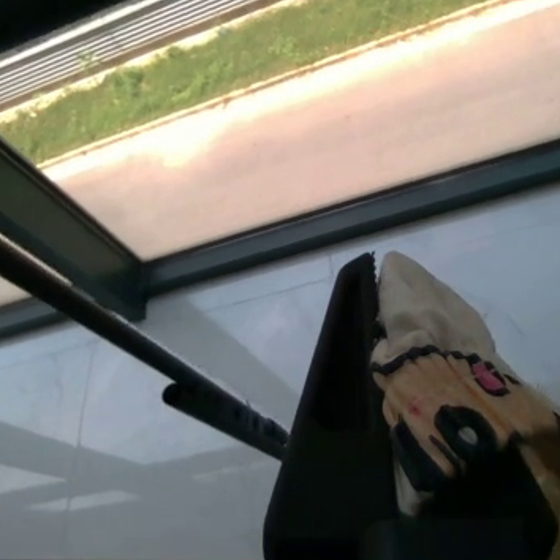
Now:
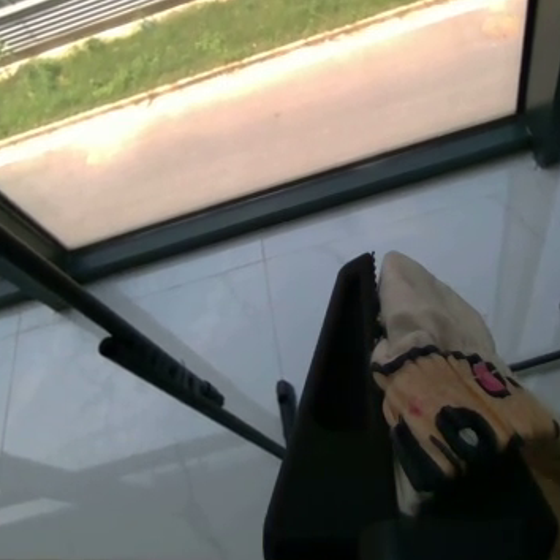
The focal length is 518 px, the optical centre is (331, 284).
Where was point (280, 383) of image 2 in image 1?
hidden
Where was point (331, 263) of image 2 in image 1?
hidden
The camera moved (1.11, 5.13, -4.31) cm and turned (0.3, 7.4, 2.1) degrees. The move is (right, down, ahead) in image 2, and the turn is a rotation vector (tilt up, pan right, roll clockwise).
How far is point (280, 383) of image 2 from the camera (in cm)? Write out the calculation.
Match in image 1: hidden, so can't triangulate
Depth by eye ≈ 116.7 cm
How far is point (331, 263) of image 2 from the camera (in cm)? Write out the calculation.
Match in image 1: hidden, so can't triangulate
Depth by eye ≈ 131.0 cm
